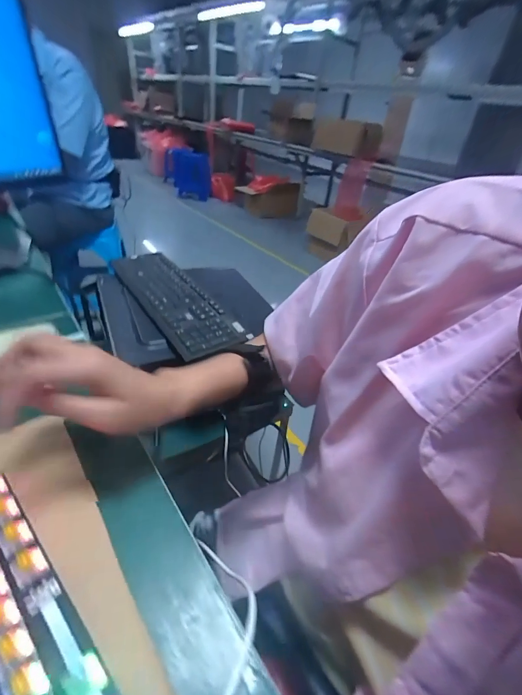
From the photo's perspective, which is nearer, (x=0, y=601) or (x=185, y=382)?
(x=0, y=601)

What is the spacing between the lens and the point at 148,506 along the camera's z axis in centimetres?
24.9

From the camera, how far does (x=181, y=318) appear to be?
0.63 metres

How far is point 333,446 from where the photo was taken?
0.889 feet

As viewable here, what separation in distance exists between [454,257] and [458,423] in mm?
94

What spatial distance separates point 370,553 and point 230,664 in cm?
10.9

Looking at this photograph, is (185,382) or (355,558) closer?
(355,558)

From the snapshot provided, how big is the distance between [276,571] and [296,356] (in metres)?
0.24

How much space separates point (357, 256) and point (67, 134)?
150.9cm

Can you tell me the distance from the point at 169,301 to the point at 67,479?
459 mm

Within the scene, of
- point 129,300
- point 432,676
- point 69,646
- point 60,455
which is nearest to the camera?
point 69,646

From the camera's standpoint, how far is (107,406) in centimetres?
22.6

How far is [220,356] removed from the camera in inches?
13.55

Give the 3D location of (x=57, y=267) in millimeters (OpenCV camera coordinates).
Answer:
(-1131, -443, 1836)

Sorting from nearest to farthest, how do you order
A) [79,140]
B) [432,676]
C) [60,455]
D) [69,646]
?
1. [69,646]
2. [432,676]
3. [60,455]
4. [79,140]

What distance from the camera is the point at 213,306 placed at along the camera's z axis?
67.0 centimetres

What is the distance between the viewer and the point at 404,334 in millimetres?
215

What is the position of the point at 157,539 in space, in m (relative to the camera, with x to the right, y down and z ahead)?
(-0.073, 0.135, 0.233)

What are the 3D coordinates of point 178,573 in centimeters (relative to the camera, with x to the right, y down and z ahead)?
(-5.4, 14.8, 21.7)

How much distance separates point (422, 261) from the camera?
200mm

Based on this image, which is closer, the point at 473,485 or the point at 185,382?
the point at 473,485

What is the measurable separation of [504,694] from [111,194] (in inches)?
73.65

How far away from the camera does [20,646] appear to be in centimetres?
16.7
